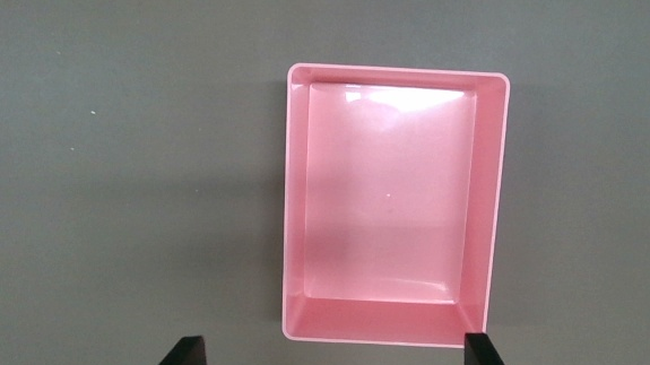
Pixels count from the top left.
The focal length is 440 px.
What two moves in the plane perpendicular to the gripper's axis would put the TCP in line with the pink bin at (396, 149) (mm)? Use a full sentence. To line the gripper up with the pink bin at (396, 149) in its own frame, it should move 57 mm right and 54 mm up.
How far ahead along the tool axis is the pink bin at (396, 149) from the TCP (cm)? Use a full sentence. Ignoring sideways offset, the pink bin at (396, 149) is ahead of the fingertips along the tool axis by 42.6 cm.
